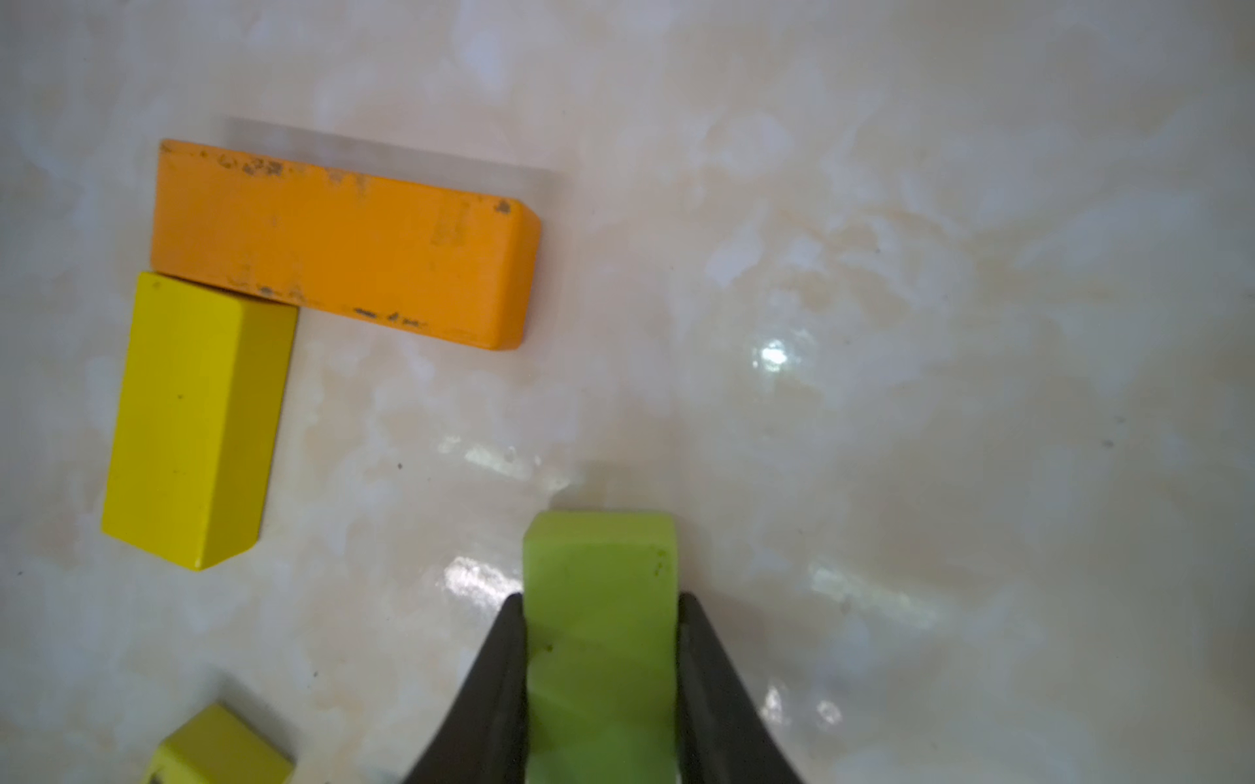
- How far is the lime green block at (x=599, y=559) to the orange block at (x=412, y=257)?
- 67 mm.
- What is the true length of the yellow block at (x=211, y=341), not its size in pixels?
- 60 mm.
